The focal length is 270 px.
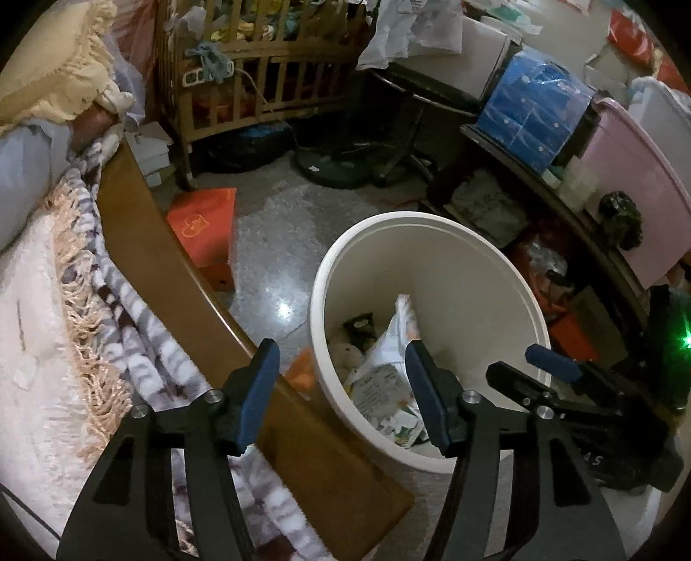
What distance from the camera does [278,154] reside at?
3.379ft

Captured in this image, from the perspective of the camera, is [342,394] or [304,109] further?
[304,109]

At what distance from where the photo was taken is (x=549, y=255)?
0.752 metres

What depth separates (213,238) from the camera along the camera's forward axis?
63.7 cm

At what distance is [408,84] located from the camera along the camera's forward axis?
2.395 feet

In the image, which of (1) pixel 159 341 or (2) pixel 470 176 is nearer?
(1) pixel 159 341

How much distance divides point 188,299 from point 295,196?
849 millimetres

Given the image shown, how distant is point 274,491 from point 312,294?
0.463ft

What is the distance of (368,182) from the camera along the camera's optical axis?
1.093m

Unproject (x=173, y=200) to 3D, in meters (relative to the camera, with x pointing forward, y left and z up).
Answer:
(0.677, 0.520, 0.250)

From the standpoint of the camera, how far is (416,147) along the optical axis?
114.2 centimetres

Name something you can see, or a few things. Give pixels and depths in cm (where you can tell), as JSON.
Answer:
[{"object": "snack packet", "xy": [382, 376]}, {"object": "fringed blanket", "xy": [82, 328]}, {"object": "speckled floor", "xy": [277, 242], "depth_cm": 81.9}, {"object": "white bin", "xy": [506, 267], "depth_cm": 28.2}, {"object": "orange box", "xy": [203, 229], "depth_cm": 64.3}]

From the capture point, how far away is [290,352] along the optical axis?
64.4 cm

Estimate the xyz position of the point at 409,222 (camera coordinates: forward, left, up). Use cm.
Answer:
(28.3, -7.4, 6.6)

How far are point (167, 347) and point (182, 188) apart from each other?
0.944m

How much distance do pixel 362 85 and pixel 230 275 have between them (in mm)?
915

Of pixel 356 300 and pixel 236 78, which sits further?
pixel 236 78

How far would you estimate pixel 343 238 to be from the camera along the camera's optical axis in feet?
0.785
